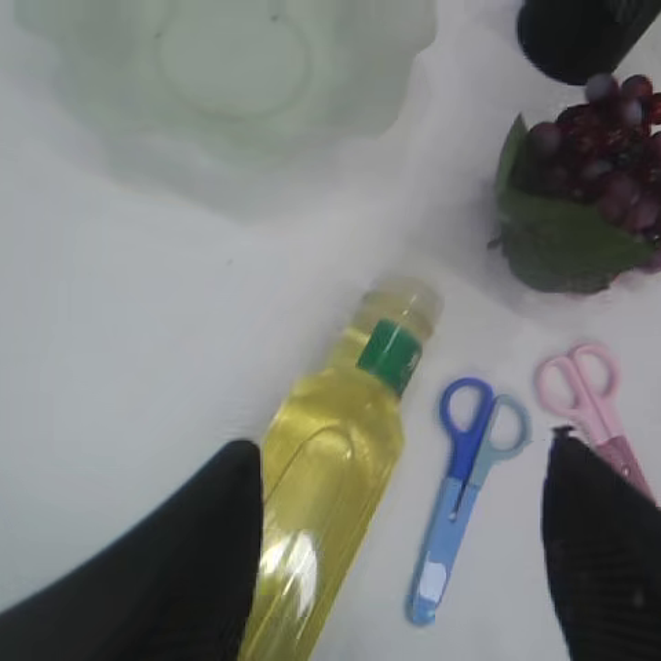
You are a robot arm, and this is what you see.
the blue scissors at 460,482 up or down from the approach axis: down
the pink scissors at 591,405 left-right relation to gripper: right
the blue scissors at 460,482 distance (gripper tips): 0.237 meters
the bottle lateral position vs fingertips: left by 0.029 meters
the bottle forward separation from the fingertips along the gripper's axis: 0.136 meters
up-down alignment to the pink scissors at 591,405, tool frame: down by 0.114 meters
